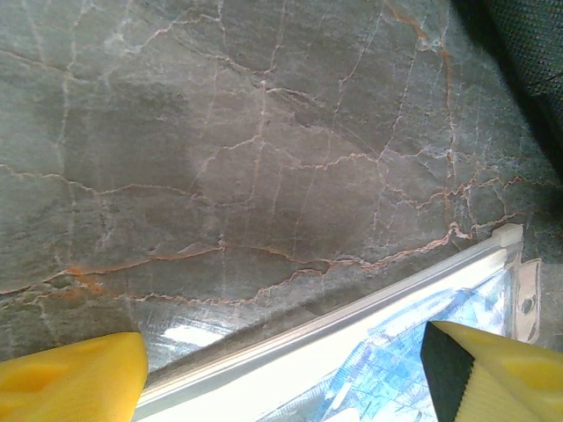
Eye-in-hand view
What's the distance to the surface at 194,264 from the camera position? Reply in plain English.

The surface at 194,264 is at a depth of 9.4 centimeters.

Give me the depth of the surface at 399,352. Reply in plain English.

Seen from the camera, the surface at 399,352 lies at a depth of 13.4 centimeters.

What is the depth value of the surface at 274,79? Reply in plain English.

The estimated depth of the surface at 274,79 from the camera is 9.2 centimeters.

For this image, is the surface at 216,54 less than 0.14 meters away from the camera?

Yes

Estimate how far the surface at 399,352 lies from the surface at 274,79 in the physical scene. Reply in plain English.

The estimated distance from the surface at 399,352 to the surface at 274,79 is 11.0 centimeters.

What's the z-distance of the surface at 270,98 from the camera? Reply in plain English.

Relative to the camera, the surface at 270,98 sits at a depth of 9.3 centimeters.

